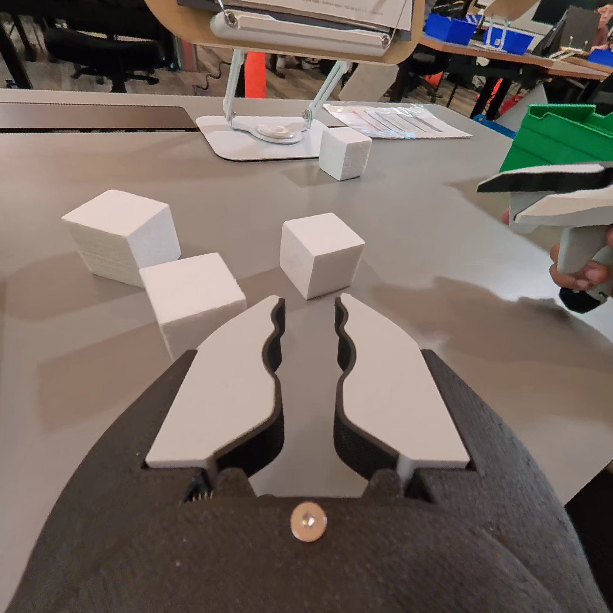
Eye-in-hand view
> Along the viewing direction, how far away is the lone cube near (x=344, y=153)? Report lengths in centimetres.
39.4 centimetres.
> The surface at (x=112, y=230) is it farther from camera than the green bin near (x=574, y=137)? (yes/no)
No.
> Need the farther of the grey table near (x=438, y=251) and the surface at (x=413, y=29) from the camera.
The surface at (x=413, y=29).
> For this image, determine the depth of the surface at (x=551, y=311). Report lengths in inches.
Somewhere near 11.2 inches.
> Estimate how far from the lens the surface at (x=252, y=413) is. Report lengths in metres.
The surface at (x=252, y=413) sits about 0.072 metres away.
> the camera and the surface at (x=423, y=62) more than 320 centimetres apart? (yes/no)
No.
